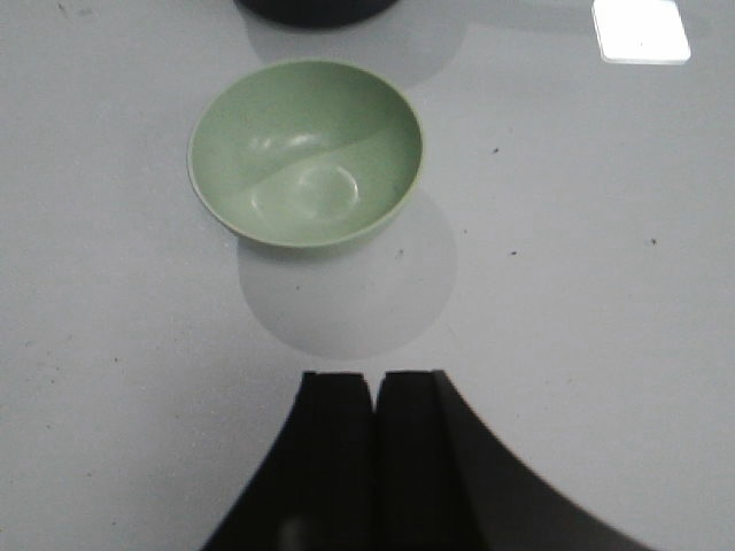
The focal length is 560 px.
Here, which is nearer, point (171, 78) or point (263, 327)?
point (263, 327)

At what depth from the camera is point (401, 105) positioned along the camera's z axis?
0.341m

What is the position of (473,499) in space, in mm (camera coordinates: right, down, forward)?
(14, 31, 75)

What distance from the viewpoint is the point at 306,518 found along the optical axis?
0.238 ft

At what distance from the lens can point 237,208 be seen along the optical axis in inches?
14.36

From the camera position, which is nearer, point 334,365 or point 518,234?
point 334,365

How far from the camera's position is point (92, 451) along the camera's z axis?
0.301 metres

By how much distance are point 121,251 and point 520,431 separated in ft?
0.848

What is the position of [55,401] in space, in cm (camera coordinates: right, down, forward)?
(-16.9, 7.6, 31.3)

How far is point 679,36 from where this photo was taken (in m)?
0.436

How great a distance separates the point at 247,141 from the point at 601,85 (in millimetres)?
257

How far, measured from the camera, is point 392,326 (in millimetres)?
330

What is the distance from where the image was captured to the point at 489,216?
0.364 m

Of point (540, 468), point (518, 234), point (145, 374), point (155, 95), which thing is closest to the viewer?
point (540, 468)

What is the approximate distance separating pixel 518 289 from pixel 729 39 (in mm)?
280

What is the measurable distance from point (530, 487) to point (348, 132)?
32.6cm

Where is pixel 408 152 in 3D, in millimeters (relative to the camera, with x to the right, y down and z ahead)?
(27, -67, 343)

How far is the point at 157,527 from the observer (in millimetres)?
285

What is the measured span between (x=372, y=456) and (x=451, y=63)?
1.274ft

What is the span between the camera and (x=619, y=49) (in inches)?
16.92

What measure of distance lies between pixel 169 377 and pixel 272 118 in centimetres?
18.0

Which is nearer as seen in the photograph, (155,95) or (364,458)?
(364,458)

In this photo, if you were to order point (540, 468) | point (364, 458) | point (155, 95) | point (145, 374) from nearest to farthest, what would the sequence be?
point (364, 458) < point (540, 468) < point (145, 374) < point (155, 95)
